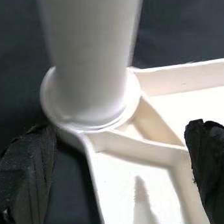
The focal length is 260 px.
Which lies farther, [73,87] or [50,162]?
[73,87]

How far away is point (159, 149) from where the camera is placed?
5.88 inches

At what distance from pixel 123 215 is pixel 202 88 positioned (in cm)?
10.8

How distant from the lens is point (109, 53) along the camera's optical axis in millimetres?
110

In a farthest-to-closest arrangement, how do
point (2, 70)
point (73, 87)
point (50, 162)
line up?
point (2, 70), point (73, 87), point (50, 162)

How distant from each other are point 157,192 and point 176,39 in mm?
120

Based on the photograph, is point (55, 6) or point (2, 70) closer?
point (55, 6)

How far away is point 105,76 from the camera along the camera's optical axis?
121 millimetres

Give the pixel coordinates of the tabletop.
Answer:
(75, 205)

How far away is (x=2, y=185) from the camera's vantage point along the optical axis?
64 millimetres

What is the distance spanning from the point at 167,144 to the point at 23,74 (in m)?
0.108

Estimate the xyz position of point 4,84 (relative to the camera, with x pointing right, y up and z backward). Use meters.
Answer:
(-0.073, 0.019, -0.176)

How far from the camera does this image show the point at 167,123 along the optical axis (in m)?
0.161

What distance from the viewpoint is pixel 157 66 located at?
192 mm

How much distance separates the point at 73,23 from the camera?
0.313ft

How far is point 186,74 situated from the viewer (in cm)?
18.2

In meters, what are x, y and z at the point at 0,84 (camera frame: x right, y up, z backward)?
(-0.076, 0.019, -0.176)

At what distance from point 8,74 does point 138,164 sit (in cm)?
10.7
